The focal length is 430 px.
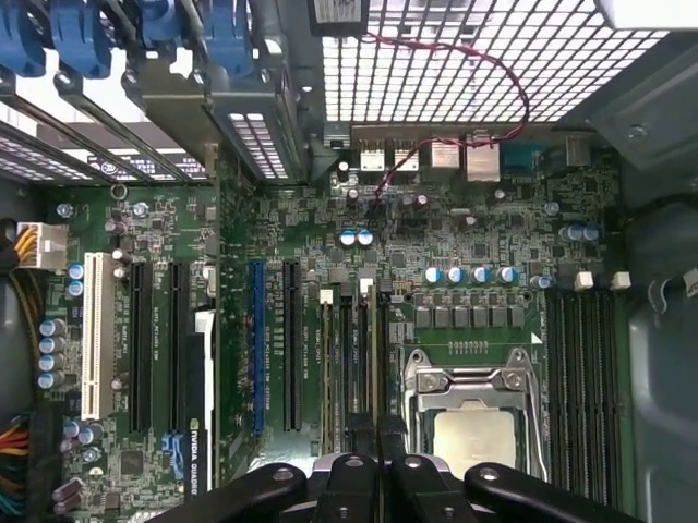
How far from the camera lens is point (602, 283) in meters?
0.223

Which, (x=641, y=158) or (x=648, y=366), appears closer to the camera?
(x=641, y=158)

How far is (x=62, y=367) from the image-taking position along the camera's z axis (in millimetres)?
229

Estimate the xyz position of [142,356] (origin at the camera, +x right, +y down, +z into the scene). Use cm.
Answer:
(-10.8, 4.7, 22.6)

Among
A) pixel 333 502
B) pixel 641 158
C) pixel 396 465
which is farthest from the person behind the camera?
pixel 641 158

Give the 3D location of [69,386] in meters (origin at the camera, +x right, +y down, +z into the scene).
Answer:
(-0.149, 0.064, 0.229)

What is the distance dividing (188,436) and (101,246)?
0.418 ft

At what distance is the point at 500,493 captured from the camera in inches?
3.71

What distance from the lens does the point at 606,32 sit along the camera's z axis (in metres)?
0.135

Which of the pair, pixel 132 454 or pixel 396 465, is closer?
pixel 396 465

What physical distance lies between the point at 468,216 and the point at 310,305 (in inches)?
3.87

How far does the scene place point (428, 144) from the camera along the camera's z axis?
21.9 cm

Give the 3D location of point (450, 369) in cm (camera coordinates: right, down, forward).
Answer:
(5.6, 5.5, 23.2)

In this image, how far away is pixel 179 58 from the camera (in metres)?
0.130

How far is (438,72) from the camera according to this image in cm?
15.8

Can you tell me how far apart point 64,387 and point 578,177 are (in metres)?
0.306

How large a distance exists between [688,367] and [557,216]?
97 mm

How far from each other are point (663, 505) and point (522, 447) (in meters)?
0.073

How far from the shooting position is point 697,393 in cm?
19.8

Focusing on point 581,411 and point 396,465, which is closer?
point 396,465

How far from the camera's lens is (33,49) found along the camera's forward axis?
0.122 meters

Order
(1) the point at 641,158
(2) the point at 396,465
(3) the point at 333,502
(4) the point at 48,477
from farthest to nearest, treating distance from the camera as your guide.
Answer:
(4) the point at 48,477, (1) the point at 641,158, (2) the point at 396,465, (3) the point at 333,502

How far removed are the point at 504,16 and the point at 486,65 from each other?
0.096 feet
